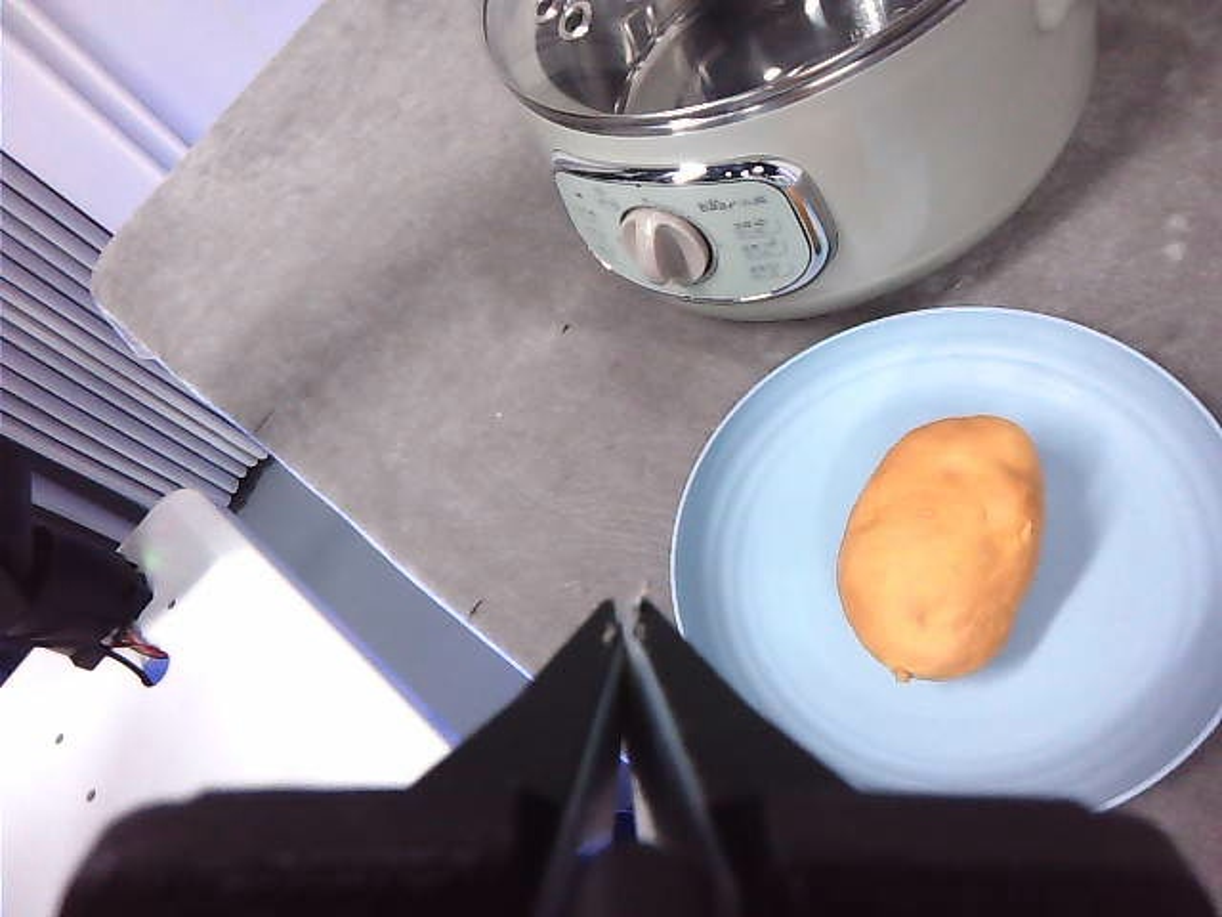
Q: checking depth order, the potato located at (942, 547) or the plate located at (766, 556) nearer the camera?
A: the potato
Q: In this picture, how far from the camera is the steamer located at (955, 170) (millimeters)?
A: 324mm
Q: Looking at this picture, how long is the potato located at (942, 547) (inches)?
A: 3.7in
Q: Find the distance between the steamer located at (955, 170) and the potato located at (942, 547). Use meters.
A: 0.146m
